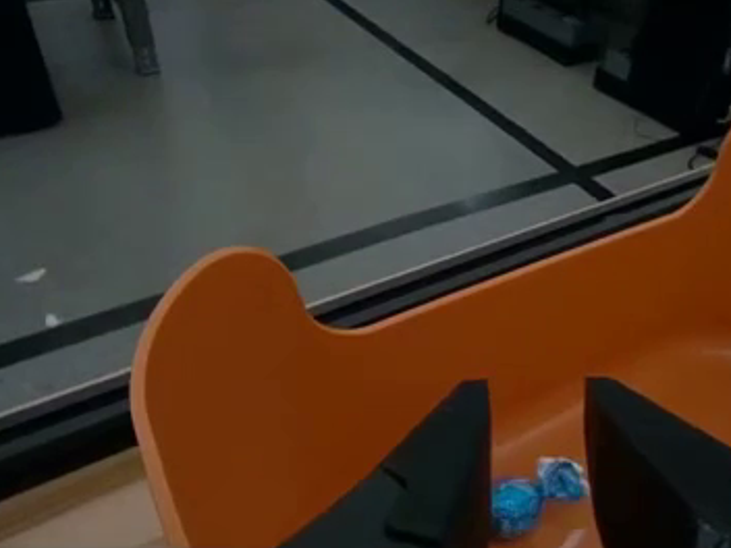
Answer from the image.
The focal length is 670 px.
Of the two, the spot at (158, 123) and the spot at (212, 461), the farther is the spot at (158, 123).
How much farther the spot at (163, 436) is than the spot at (464, 391) from the camera: 4 centimeters.
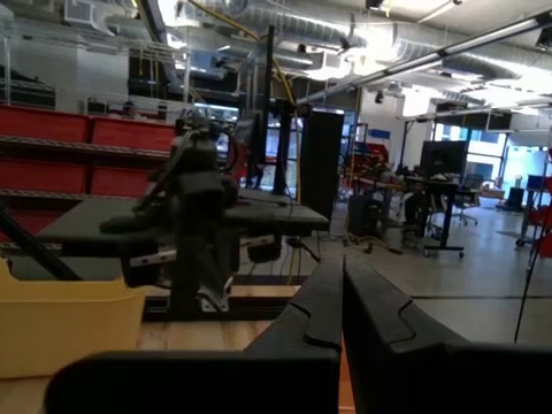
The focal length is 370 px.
Of the two, the spot at (130, 50) and the spot at (432, 110), the farther is the spot at (432, 110).
How much farther the spot at (426, 299) is than the spot at (66, 127) from the camera: 70 centimeters.
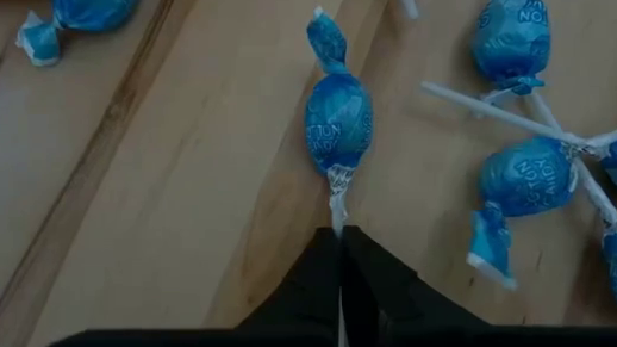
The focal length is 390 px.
Of the two, the spot at (604, 62) and the spot at (344, 137), the farther is the spot at (604, 62).
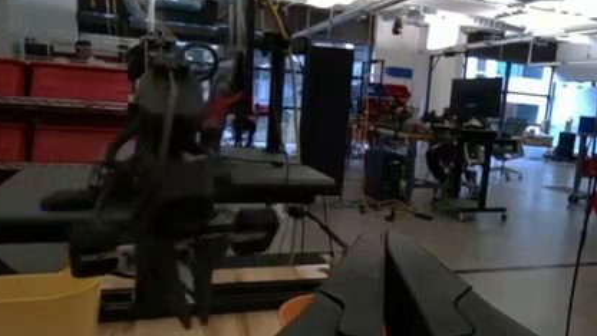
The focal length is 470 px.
Of the two, the spot at (91, 280) and the spot at (401, 15), the farther is the spot at (401, 15).
